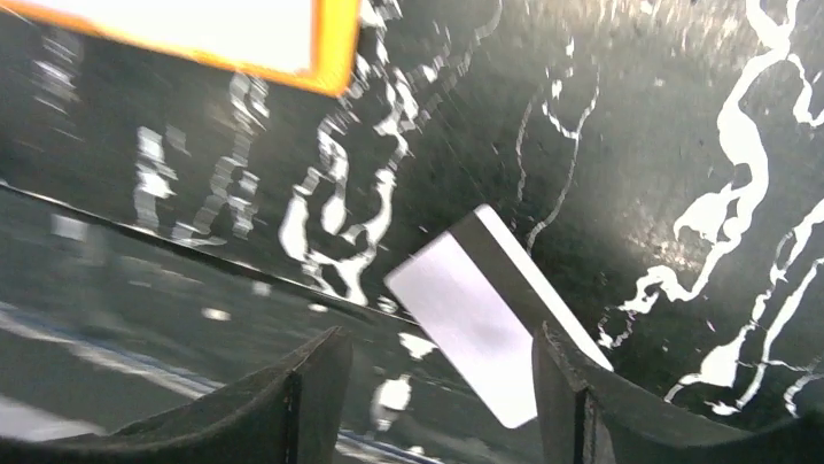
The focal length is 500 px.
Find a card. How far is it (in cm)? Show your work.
Location: (479, 296)
Endpoints: (450, 360), (549, 284)
Size in the image = sqrt((549 - 450)^2 + (360 - 284)^2) = 125 px
True size: about 5.3 cm
Depth = focal length * true size / size in the image = 500 * 5.3 / 125 = 21.2 cm
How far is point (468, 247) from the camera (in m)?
0.194
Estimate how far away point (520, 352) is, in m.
0.206
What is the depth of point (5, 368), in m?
0.254
